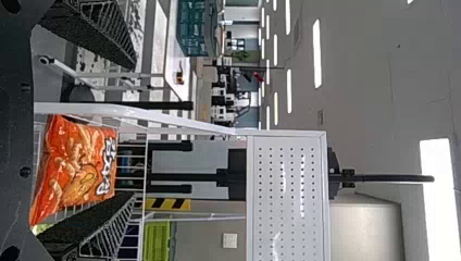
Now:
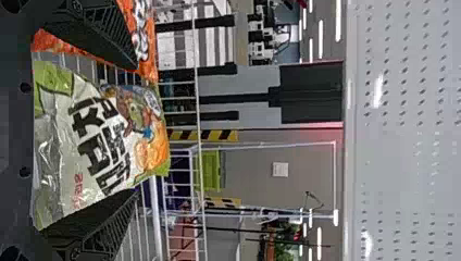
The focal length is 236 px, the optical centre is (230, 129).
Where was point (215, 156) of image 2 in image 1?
[166, 227]
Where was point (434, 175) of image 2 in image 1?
out of view
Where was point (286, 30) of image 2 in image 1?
[246, 97]
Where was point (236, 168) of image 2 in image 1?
[187, 238]
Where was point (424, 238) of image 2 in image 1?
out of view
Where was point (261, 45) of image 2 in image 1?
[223, 108]
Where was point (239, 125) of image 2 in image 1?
[192, 196]
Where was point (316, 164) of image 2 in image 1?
hidden
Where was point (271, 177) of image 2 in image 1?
[221, 249]
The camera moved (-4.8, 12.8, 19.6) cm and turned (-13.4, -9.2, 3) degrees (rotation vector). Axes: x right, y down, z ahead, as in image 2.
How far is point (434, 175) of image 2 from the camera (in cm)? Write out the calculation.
Same point in image 1: out of view, so can't triangulate
Estimated depth: about 35.7 cm
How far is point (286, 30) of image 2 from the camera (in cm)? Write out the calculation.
Same point in image 1: (246, 97)
Lens distortion: small
Corrected for the turn = (246, 97) rotated by (13.4, 9.2, -3) degrees = (284, 34)
Disparity in y = 34 - 30 = 4 px, too small to triangulate
Estimated depth: about 1022.0 cm
